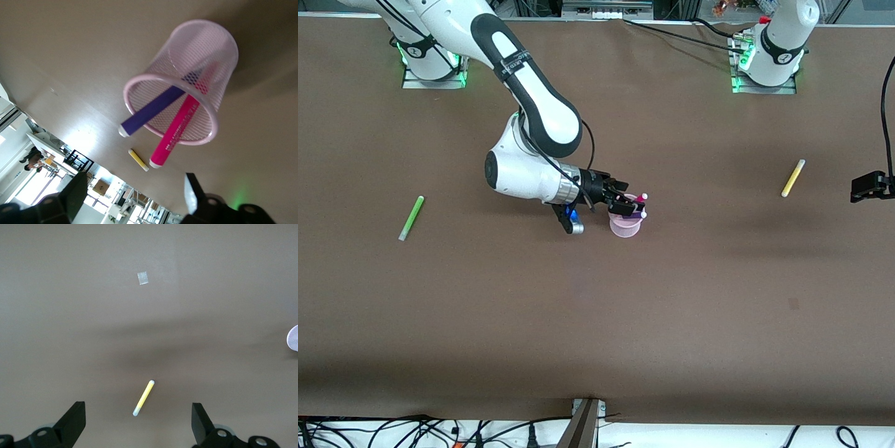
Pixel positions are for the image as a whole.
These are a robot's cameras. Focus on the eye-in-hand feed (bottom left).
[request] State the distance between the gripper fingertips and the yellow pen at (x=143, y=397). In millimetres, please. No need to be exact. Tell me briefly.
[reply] The fingertips are 409mm from the yellow pen at (x=143, y=397).
